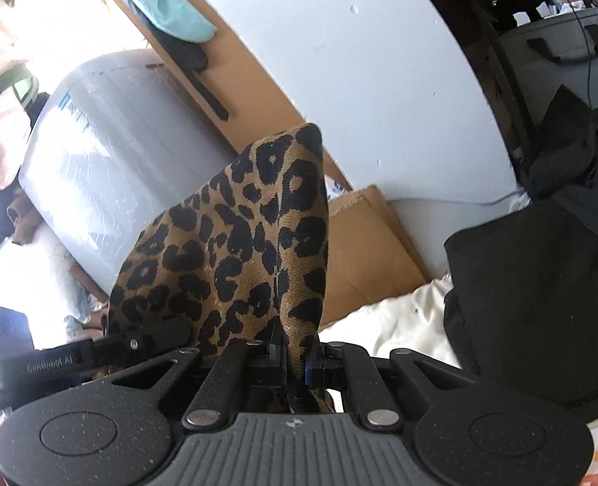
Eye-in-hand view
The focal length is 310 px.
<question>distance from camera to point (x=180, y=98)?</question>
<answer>about 70.5 cm</answer>
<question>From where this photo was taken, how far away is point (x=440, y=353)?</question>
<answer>about 33.0 cm</answer>
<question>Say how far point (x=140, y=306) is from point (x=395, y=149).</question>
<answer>about 33.8 cm</answer>
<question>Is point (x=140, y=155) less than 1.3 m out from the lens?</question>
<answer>yes</answer>
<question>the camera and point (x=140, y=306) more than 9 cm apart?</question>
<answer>yes</answer>
